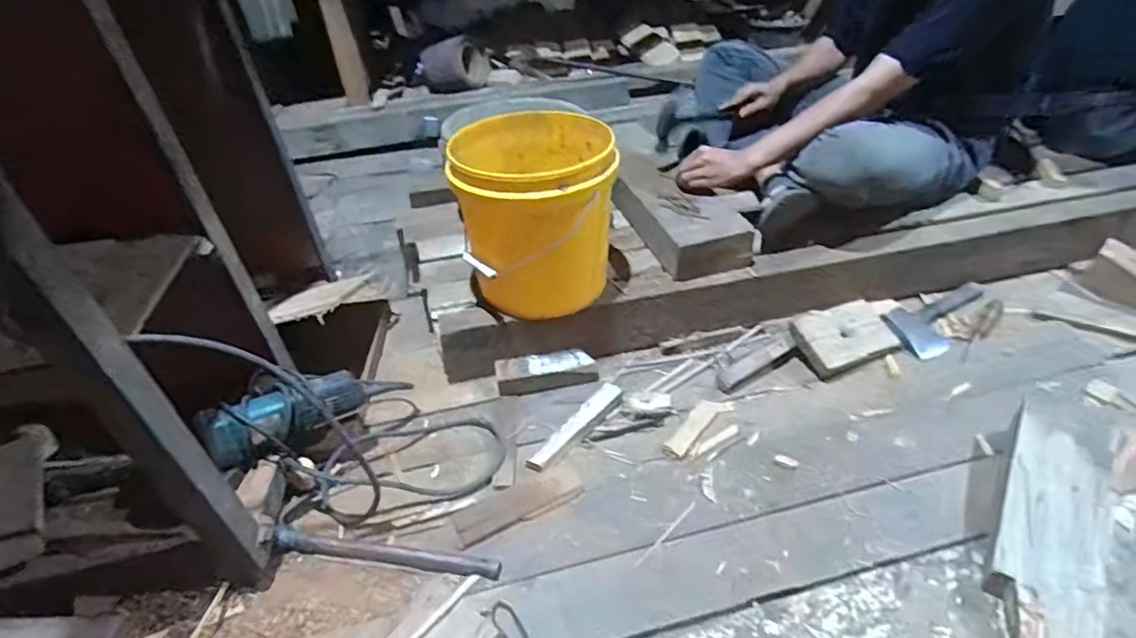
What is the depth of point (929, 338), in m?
1.099
